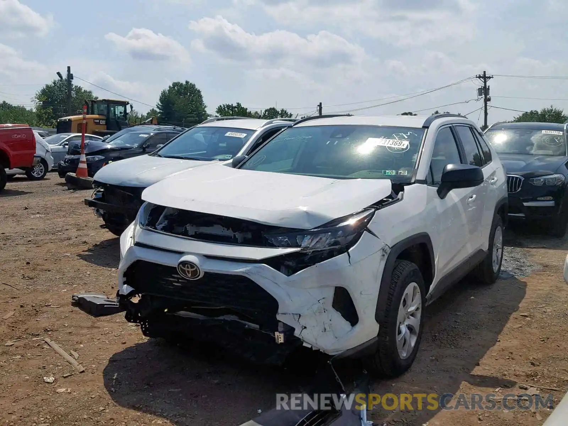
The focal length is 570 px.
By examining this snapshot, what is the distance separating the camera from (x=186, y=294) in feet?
11.1

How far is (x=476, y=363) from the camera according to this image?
405 cm

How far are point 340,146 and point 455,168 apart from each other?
0.94 m

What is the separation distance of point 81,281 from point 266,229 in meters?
3.30

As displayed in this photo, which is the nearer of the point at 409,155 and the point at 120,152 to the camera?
the point at 409,155

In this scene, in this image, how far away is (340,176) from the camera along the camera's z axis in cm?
425

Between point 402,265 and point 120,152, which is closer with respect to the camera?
point 402,265

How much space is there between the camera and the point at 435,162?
4.57 meters

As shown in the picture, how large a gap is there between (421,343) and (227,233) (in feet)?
6.43

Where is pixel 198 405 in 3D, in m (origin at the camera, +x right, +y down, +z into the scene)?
(-0.50, 1.14, 3.35)

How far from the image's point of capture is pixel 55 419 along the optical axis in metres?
3.16

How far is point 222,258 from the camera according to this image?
3.24 m

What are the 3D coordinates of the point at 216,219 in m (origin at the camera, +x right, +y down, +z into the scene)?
(-0.41, 0.04, 3.42)

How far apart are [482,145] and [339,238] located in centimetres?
341

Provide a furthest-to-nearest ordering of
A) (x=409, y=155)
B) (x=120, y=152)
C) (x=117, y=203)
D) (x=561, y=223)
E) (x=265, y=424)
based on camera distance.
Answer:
(x=120, y=152) → (x=561, y=223) → (x=117, y=203) → (x=409, y=155) → (x=265, y=424)

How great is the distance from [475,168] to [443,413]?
1821 millimetres

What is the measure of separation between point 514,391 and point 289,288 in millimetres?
1715

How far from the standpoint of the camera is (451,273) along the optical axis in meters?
4.68

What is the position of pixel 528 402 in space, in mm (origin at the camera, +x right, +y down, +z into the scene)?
(1507, 1166, 3496)

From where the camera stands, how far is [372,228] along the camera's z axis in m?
3.39

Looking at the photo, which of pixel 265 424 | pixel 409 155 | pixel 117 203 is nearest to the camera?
pixel 265 424

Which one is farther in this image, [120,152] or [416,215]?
[120,152]

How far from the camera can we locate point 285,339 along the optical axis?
3113mm
